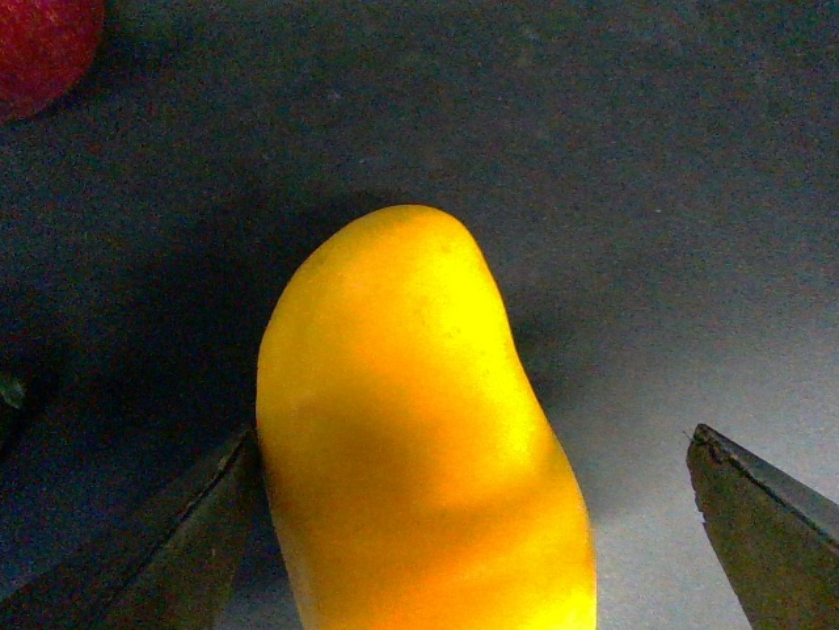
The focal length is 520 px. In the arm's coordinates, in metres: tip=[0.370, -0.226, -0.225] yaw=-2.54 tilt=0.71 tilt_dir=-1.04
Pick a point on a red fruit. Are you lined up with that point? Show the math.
Red fruit: at (38, 38)
Going straight down, the gripper lands at: (461, 438)
Error right in the image ≈ -0.099 m
Error up in the image ≈ 0.090 m
Image right, in the arm's axes = (cos(yaw), sin(yaw)) = (cos(-2.54), sin(-2.54)) = (-0.824, -0.566)
Image up, in the arm's axes = (-sin(yaw), cos(yaw)) = (0.566, -0.824)
Move = error right · image right + error up · image up = -0.099 · (-0.824, -0.566) + 0.090 · (0.566, -0.824) = (0.133, -0.018) m
Target = tip + move = (0.370, -0.226) + (0.133, -0.018) = (0.503, -0.244) m
Distance to move = √(0.133² + (-0.018)²) = 0.134 m
Lined up (within 0.02 m)? 0.134 ≥ 0.02, so no
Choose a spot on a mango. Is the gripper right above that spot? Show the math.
Mango: at (405, 433)
Going straight down, the gripper lands at: (461, 438)
Error right in the image ≈ -0.012 m
Error up in the image ≈ 0.001 m
Image right, in the arm's axes = (cos(yaw), sin(yaw)) = (cos(-2.54), sin(-2.54)) = (-0.824, -0.566)
Image up, in the arm's axes = (-sin(yaw), cos(yaw)) = (0.566, -0.824)
Move = error right · image right + error up · image up = -0.012 · (-0.824, -0.566) + 0.001 · (0.566, -0.824) = (0.010, 0.006) m
Target = tip + move = (0.370, -0.226) + (0.010, 0.006) = (0.380, -0.220) m
Distance to move = √(0.010² + 0.006²) = 0.012 m
Lined up (within 0.02 m)? 0.012 < 0.02, so yes
